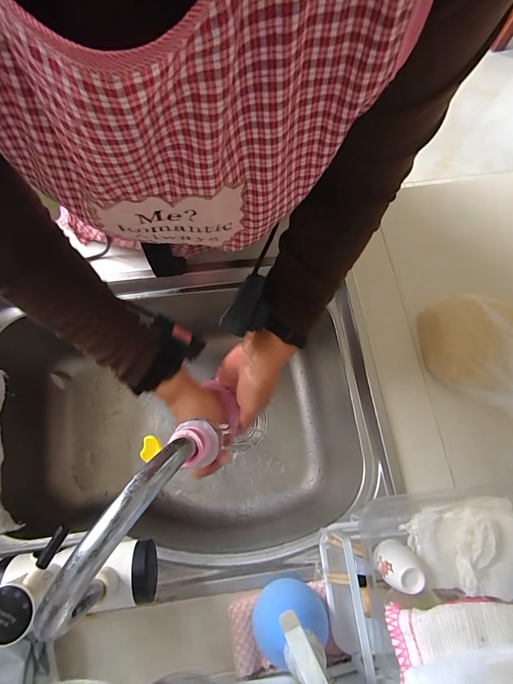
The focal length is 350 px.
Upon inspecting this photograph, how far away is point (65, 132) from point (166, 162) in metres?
0.056

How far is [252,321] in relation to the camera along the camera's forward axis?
1.266 feet

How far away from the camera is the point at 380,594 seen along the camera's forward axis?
1.048 feet

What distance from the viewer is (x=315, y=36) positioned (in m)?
0.186

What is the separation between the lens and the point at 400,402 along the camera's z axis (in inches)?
18.32

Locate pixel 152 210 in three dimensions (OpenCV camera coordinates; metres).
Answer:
(-0.074, -0.091, 0.251)

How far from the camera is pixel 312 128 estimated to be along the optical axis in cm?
23.5

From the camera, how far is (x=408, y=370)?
48.1 cm

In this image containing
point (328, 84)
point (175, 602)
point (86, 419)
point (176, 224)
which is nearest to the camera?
point (328, 84)

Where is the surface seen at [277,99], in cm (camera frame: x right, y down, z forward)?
(1.0, -12.9, 20.1)

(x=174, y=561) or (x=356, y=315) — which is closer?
(x=174, y=561)

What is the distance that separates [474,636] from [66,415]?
2.011 ft

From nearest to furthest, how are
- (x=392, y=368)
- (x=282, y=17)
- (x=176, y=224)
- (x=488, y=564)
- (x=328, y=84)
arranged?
(x=282, y=17), (x=328, y=84), (x=176, y=224), (x=488, y=564), (x=392, y=368)

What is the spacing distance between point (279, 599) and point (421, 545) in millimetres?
156

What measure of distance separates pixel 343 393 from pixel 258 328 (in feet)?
0.603

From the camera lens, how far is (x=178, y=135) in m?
0.195

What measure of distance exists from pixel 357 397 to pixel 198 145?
372 millimetres

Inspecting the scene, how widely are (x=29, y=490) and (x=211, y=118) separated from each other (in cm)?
55.8

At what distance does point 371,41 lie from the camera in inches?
7.29

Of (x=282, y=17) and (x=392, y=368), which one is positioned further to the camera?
(x=392, y=368)

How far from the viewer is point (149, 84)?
0.144 meters

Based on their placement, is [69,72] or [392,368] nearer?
[69,72]

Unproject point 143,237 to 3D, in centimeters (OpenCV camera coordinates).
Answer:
(-9.7, -8.6, 29.9)
